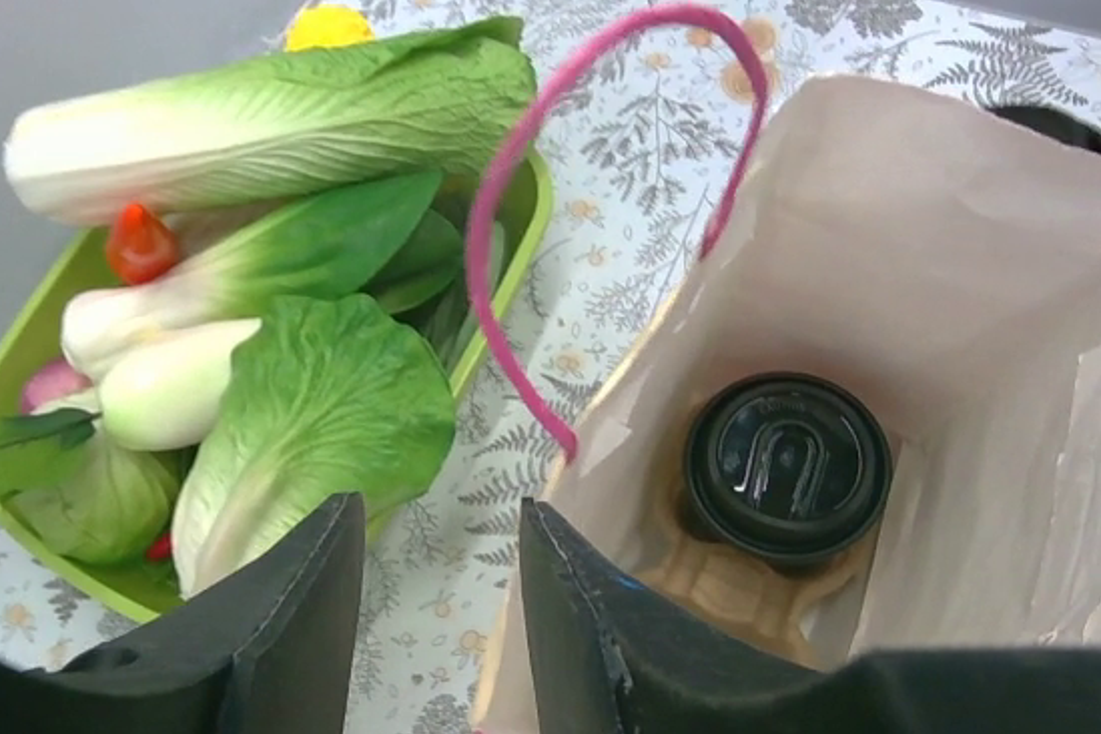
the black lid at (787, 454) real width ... 9 centimeters
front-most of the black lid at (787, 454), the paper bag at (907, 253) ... the paper bag
